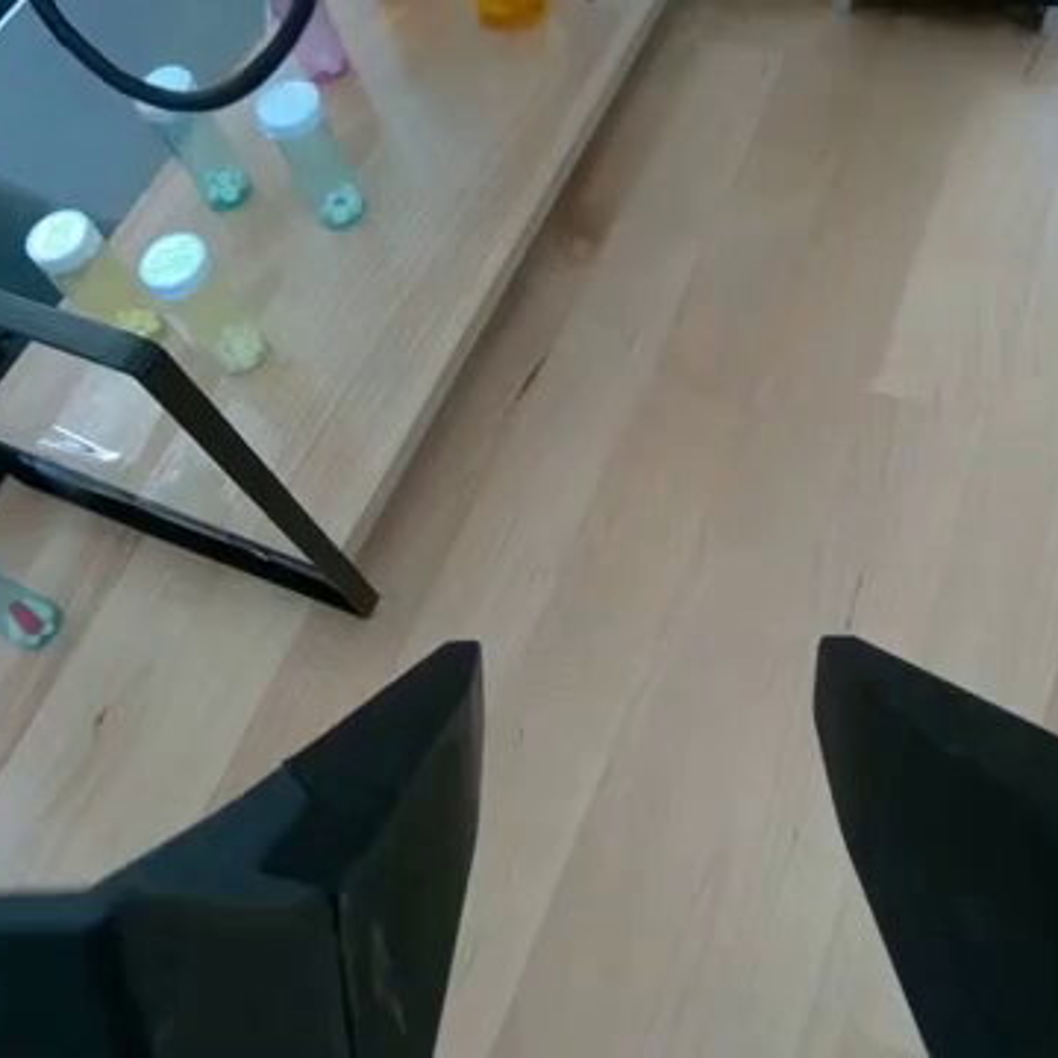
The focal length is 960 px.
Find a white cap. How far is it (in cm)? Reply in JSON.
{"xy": [177, 265], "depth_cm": 35.3}
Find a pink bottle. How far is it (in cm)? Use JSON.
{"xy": [321, 57], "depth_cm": 47.2}
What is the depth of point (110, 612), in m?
0.42
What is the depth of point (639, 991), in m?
0.32
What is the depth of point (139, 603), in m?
0.42
